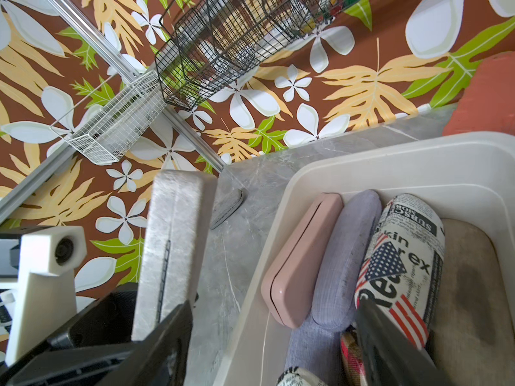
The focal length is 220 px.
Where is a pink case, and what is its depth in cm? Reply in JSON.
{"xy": [289, 280], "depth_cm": 21.6}
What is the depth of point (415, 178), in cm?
24.0
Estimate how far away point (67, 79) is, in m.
0.602
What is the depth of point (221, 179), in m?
0.863
